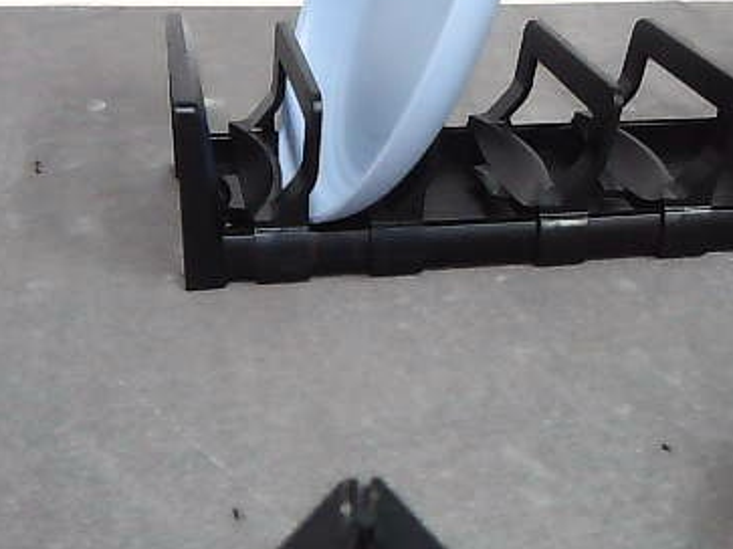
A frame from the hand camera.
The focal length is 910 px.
Input: camera to pixel 719,289 distance pls
I need it in mm. Digits only.
Output: 399
Input: Determine the distance from pixel 350,51 to pixel 719,289. I need it in mm. Digits only.
Output: 203
Input: Depth reading at pixel 495,247? I need it in mm. Digits only.
Output: 403
Input: Which would the camera see as farther away: pixel 659,434 or pixel 350,51?
Output: pixel 350,51
Input: Out of pixel 29,275 and pixel 380,432, which one is the farther away?
Output: pixel 29,275
